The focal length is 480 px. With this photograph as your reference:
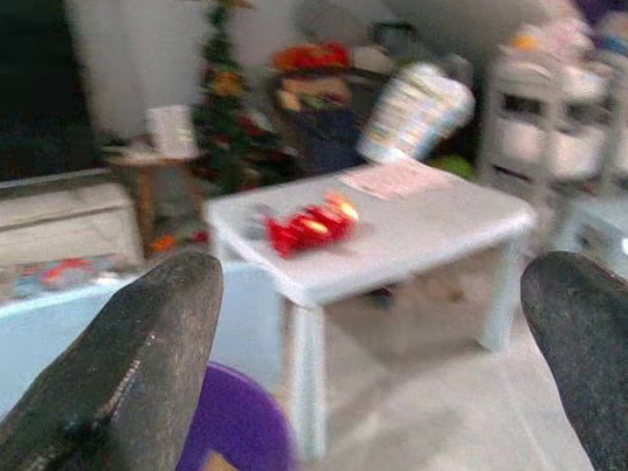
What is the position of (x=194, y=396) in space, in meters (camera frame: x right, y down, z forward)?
(-0.021, 0.028, 0.084)

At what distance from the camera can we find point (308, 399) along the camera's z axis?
983 mm

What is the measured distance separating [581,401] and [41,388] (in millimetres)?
83

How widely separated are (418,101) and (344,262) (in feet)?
2.799

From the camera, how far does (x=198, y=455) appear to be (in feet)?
1.833

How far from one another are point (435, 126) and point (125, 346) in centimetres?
159.5

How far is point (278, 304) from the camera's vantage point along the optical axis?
0.639 meters

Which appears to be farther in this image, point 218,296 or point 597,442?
point 218,296

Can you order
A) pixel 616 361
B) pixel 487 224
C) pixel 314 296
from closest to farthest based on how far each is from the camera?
pixel 616 361
pixel 314 296
pixel 487 224

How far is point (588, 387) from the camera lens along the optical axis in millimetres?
77

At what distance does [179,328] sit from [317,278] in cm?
82.8

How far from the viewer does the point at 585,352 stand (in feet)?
0.253

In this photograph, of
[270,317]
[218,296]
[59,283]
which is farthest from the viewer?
[59,283]

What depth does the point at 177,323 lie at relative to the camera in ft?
0.244

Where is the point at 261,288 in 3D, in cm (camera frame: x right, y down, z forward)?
(-6.8, 6.9, 62.4)

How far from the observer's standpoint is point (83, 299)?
54.3 cm

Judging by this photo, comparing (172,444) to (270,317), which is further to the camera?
(270,317)

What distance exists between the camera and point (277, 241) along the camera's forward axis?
0.964 m

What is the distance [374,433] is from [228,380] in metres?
0.725

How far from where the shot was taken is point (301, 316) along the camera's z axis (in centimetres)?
92.8

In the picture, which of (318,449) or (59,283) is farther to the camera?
(59,283)

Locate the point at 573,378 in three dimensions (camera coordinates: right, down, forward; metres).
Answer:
(0.046, 0.025, 0.081)

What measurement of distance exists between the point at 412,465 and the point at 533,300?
3.533 ft
